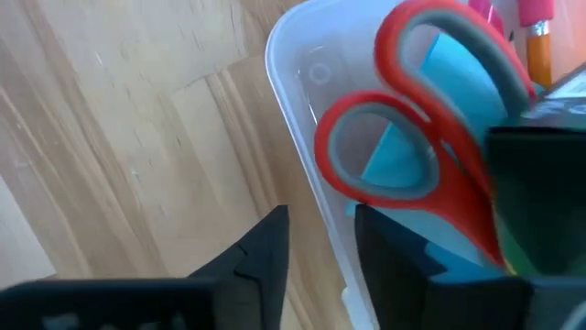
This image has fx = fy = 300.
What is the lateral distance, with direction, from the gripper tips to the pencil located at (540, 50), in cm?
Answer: Roughly 9 centimeters right for the pencil located at (540, 50).
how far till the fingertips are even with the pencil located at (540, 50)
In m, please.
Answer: Approx. 0.03 meters.
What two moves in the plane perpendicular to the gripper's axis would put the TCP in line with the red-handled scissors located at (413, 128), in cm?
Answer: Aligning the claw with the red-handled scissors located at (413, 128) in the end effector's frame takes 3 centimeters right and 3 centimeters up.
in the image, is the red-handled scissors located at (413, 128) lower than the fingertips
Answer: No.
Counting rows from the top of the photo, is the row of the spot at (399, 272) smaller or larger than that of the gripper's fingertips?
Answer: The row number is larger for the spot at (399, 272).
